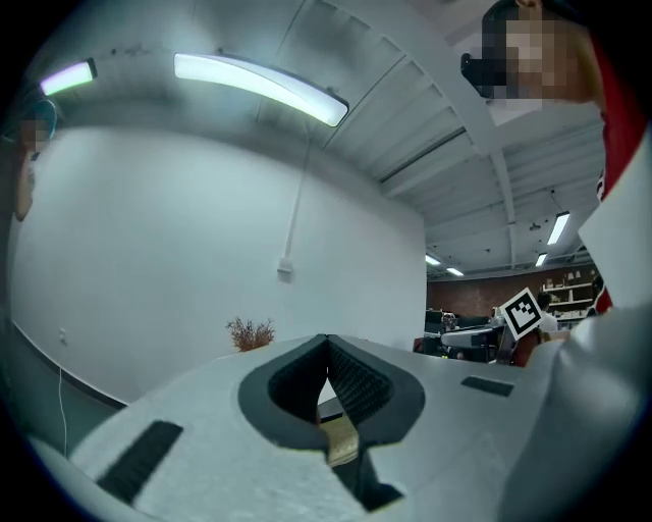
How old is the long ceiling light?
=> I can't tell the light's age from a photo.
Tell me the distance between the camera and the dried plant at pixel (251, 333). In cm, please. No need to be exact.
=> Around 66 cm.
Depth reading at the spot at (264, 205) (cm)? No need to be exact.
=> About 104 cm.
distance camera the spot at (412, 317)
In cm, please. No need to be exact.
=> It's about 173 cm away.
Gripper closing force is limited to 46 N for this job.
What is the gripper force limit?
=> 46 N
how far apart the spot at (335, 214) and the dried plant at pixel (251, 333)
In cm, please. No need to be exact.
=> approx 112 cm
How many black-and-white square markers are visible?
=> There is one black-and-white square marker visible.
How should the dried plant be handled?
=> Hold it gently near its base, since dry stems can snap easily.
